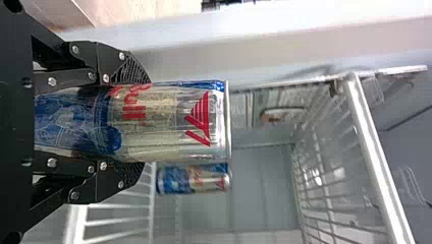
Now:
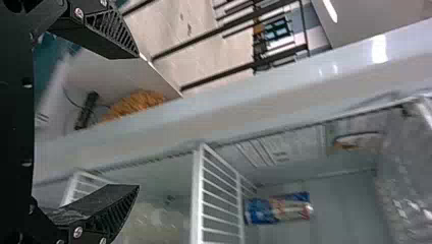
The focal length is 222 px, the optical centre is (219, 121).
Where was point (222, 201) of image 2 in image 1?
hidden
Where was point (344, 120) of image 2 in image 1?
[275, 91]
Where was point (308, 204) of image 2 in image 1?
[226, 176]
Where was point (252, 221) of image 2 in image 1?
[165, 190]
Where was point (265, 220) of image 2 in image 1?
[179, 189]
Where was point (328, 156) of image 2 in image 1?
[254, 127]
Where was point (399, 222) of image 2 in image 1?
[305, 192]
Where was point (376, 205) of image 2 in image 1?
[288, 177]
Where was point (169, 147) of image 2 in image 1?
hidden
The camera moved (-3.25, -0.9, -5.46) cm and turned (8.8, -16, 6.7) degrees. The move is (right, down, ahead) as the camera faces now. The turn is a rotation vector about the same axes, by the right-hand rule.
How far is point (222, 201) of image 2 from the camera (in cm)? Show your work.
Same point in image 1: hidden, so can't triangulate
Depth by eye ≈ 37.2 cm
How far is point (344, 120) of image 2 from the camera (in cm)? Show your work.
Same point in image 1: (275, 91)
Lens distortion: small
With the camera's turn undone = (275, 91) rotated by (-8.8, 16, -6.7) degrees = (344, 113)
Shift in y = 113 − 120 = -7 px, too small to triangulate
Depth by eye ≈ 31.4 cm
